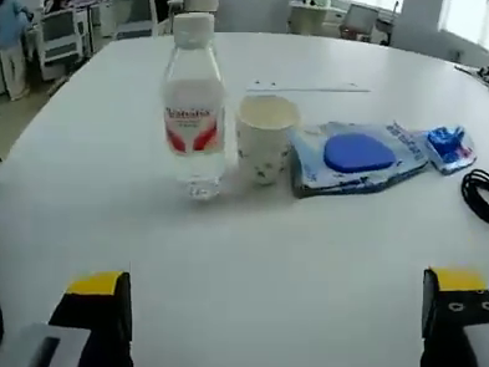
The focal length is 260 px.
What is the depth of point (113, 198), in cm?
24.3
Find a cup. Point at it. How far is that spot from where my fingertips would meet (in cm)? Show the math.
Where the fingertips would meet: at (272, 259), depth ≈ 12.4 cm
Cup: at (264, 118), depth ≈ 25.6 cm
Forward = object depth - fingertip depth = 25.6 - 12.4 = 13.2 cm
Right of the fingertips ≈ -1.0 cm
Down from the fingertips ≈ -9.0 cm
Straight-line distance = sqrt(forward^2 + right^2 + down^2) = sqrt(13.2^2 + (-1.0)^2 + (-9.0)^2) = 16.0 cm
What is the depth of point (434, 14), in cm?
219.9
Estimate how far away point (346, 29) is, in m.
2.80
